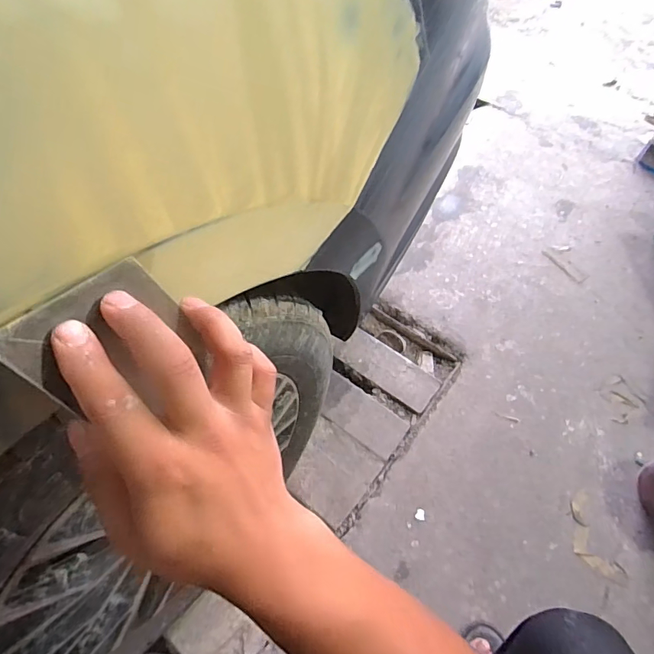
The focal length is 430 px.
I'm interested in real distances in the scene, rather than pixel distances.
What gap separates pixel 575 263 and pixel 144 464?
1.286m

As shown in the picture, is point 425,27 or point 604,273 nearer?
point 425,27

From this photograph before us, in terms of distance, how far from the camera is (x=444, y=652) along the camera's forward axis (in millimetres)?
256

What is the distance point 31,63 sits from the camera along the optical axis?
0.604ft

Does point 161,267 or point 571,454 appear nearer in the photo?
point 161,267

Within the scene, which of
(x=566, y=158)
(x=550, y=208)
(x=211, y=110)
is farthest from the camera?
(x=566, y=158)

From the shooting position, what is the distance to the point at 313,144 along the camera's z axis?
328 millimetres

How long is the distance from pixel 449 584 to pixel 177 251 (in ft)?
2.542

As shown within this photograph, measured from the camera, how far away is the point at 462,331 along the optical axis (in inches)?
41.70

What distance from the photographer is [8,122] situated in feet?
0.603

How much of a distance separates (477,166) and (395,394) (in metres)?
0.921

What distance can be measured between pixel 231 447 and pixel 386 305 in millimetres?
929

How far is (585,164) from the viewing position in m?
1.458

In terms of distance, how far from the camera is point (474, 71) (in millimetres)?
636

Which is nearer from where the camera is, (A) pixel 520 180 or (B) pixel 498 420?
(B) pixel 498 420

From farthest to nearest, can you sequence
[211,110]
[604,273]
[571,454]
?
[604,273] → [571,454] → [211,110]

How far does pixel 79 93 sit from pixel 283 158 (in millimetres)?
135

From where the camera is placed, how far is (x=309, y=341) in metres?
0.552

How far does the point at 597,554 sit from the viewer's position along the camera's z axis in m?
0.781

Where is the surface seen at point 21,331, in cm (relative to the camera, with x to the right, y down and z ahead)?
(-13.7, 0.2, 20.6)

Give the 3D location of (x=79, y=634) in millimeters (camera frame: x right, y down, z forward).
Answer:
(-268, 336, 504)

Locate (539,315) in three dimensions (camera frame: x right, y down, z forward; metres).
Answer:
(0.559, -0.033, 1.077)

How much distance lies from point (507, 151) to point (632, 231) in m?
0.507
